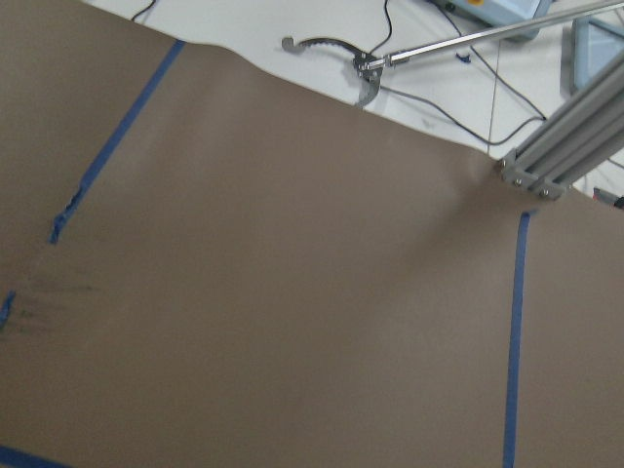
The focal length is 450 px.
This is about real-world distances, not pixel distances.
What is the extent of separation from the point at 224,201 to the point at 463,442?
28.5cm

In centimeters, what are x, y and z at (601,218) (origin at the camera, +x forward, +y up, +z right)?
(51.3, 2.0, 32.7)

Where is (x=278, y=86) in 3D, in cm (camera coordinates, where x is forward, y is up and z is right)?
(49.2, 16.3, -3.7)

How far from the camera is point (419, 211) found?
18.06 inches

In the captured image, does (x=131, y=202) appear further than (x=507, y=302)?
No

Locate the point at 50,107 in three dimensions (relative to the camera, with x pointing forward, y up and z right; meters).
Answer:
(0.415, 0.118, -0.241)

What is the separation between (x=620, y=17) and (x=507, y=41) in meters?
0.293

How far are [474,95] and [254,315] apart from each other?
54.9 centimetres

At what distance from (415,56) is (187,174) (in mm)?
484

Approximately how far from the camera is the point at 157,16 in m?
0.641

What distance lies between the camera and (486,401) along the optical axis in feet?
1.251

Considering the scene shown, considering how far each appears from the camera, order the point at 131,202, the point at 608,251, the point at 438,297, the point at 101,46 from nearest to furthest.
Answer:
the point at 131,202, the point at 438,297, the point at 101,46, the point at 608,251

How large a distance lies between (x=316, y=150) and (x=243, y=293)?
17.3 centimetres

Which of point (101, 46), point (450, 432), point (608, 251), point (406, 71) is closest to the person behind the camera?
point (450, 432)

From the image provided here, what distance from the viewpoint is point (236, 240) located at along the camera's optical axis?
0.398 metres

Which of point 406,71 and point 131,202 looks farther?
point 406,71

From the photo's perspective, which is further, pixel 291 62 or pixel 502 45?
pixel 502 45

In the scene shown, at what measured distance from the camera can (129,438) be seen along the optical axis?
0.311 m

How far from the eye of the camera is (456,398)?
0.377 meters

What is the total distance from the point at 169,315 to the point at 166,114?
203 millimetres

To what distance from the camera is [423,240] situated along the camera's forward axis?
1.454 ft

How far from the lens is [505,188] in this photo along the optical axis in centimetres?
49.5

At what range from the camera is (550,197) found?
19.62 inches
